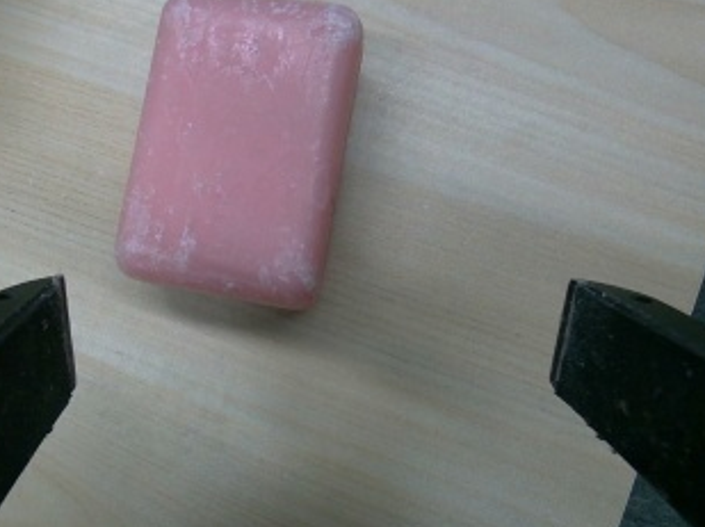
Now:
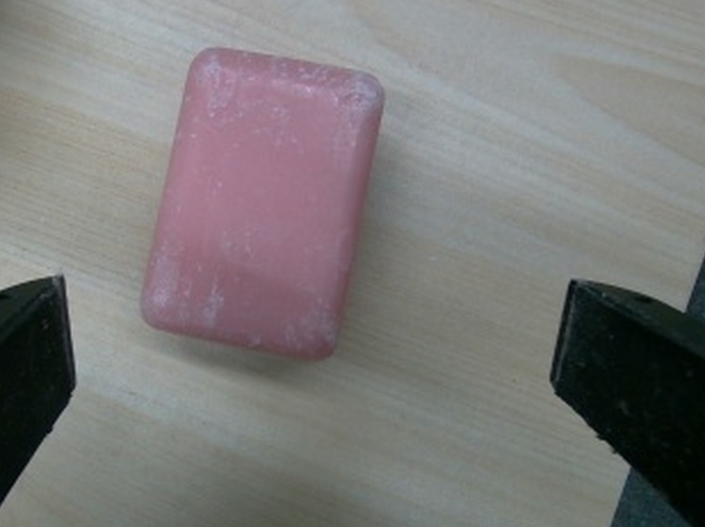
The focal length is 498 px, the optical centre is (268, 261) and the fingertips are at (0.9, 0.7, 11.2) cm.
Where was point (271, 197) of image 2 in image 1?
[242, 136]
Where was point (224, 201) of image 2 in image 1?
[195, 142]
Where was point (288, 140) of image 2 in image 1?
[259, 76]
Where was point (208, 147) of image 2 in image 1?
[179, 87]
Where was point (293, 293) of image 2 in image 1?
[266, 232]
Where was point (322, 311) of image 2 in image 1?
[297, 251]
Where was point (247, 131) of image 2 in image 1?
[218, 69]
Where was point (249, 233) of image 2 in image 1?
[221, 173]
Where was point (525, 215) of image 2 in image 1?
[526, 158]
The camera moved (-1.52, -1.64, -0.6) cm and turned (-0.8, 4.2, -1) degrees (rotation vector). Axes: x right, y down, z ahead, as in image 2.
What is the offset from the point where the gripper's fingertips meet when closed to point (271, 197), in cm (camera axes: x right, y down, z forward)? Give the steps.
In image 1: (242, 136)
Lens distortion: small
Without the rotation = (242, 136) rotated by (0.8, -4.2, 1) degrees = (207, 127)
Parallax in y = 127 - 197 = -70 px
Pixels from centre = 127 - 261 = -134 px
Depth = (focal length * move down - pixels from centre * move ahead) / parallax = (498 * (-1.64) - (-134) * (-0.6)) / (-70) = (-816.72 - 80.4) / (-70) = -897.12 / (-70) = 12.8 cm
Right of the camera = (x - centre x) * depth / focal length = (271 - 268) * 12.8 / 498 = 0.1 cm
Down from the camera = (y - centre y) * depth / focal length = (197 - 261) * 12.8 / 498 = -1.6 cm
From the fingertips = (right, down, depth) - fingertips = (0.1, -1.6, 12.8) - (0.9, 0.7, 11.2) = (-0.8, -2.3, 1.6) cm
Between the fingers? no
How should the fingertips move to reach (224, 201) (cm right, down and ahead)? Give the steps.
In image 1: (195, 142)
Lens distortion: small
Without the rotation = (195, 142) rotated by (0.8, -4.2, 1) degrees = (159, 131)
Parallax in y = 131 - 201 = -70 px
Pixels from centre = 131 - 261 = -130 px
Depth = (focal length * move down - pixels from centre * move ahead) / parallax = (498 * (-1.64) - (-130) * (-0.6)) / (-70) = (-816.72 - 78) / (-70) = -894.72 / (-70) = 12.8 cm
Right of the camera = (x - centre x) * depth / focal length = (224 - 268) * 12.8 / 498 = -1.1 cm
Down from the camera = (y - centre y) * depth / focal length = (201 - 261) * 12.8 / 498 = -1.5 cm
From the fingertips = (right, down, depth) - fingertips = (-1.1, -1.5, 12.8) - (0.9, 0.7, 11.2) = (-2.0, -2.2, 1.6) cm
Between the fingers? no
